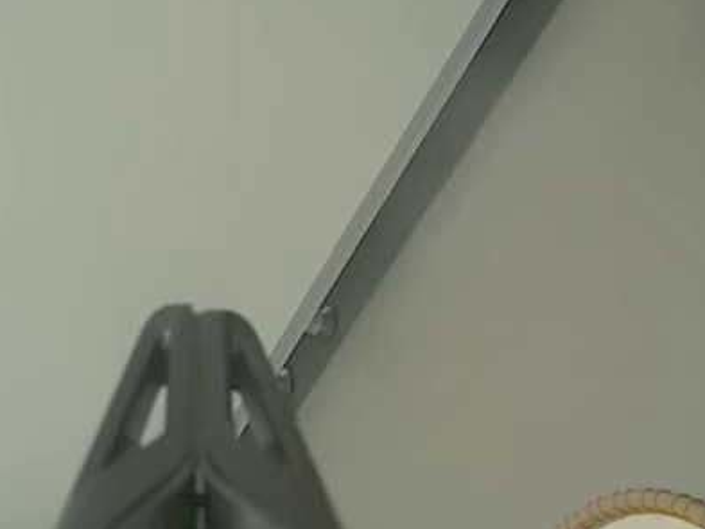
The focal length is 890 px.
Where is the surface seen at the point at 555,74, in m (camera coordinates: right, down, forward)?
(0.165, -0.158, 0.784)

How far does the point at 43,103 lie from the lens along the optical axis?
680 mm

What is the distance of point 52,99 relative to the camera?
680 mm

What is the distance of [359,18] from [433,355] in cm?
30.1

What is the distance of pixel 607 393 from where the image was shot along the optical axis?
65.7cm

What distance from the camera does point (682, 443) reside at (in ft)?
1.967

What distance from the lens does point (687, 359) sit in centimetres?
61.4

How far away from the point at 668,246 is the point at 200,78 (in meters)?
0.366

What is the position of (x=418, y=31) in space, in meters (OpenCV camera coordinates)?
(0.052, -0.192, 0.753)

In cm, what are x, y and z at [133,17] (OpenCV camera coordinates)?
(-16.8, -19.3, 66.7)

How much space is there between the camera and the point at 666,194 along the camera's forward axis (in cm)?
66.1

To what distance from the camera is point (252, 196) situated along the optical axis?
791 mm

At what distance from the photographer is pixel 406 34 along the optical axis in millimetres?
752

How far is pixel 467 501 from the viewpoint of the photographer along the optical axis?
0.736 m

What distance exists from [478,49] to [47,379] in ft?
1.704
